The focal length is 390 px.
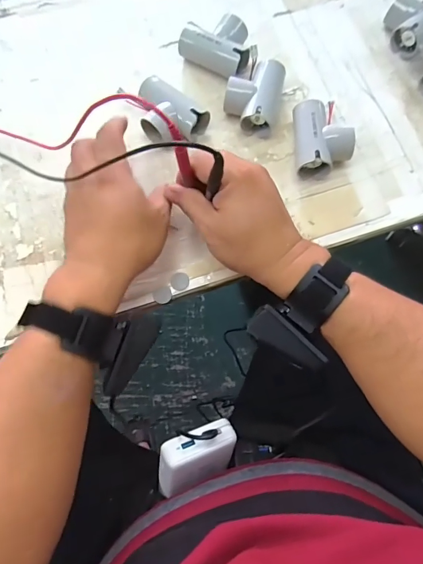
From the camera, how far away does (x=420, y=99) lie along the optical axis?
0.436 metres

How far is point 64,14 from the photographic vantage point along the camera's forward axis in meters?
0.472

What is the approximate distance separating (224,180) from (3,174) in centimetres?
24.8

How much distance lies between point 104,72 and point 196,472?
0.445m

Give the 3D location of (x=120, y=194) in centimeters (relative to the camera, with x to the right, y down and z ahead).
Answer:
(-7.3, -7.0, 31.5)

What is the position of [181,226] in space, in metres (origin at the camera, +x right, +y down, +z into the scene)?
(-0.030, -0.056, 0.397)

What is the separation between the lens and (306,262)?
1.034 ft

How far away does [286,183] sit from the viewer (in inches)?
16.06

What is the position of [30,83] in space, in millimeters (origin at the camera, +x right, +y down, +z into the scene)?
(-208, -228, 451)

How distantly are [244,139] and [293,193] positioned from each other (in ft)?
0.266

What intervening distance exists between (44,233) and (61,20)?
0.274m

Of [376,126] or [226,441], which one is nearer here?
[226,441]

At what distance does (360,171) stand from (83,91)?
32.2cm

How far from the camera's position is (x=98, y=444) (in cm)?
57.7

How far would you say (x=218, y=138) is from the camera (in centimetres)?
42.4

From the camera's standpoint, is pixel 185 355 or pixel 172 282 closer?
pixel 172 282

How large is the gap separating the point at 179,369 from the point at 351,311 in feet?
2.764

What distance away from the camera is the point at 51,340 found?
0.911 ft

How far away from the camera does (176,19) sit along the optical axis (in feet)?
1.540

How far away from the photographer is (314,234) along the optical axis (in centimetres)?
39.2

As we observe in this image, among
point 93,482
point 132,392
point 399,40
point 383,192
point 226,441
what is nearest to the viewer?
point 226,441

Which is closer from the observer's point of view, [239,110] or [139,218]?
[139,218]

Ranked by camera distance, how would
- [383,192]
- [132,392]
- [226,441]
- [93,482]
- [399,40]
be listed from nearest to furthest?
[226,441]
[383,192]
[399,40]
[93,482]
[132,392]
